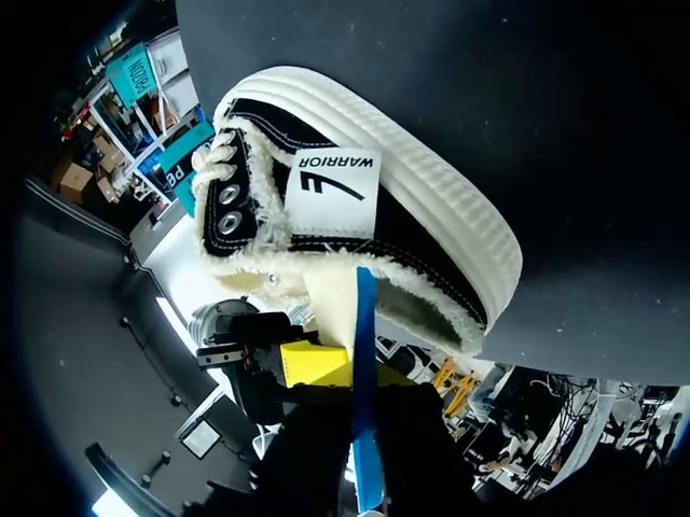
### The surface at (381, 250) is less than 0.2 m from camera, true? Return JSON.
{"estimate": true}

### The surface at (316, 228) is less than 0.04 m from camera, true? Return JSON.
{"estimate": false}

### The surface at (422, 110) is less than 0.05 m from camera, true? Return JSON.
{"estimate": false}

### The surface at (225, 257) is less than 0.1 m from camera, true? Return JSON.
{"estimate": true}

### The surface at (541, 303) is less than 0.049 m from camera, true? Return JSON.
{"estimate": false}

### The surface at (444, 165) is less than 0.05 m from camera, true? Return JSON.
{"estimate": false}

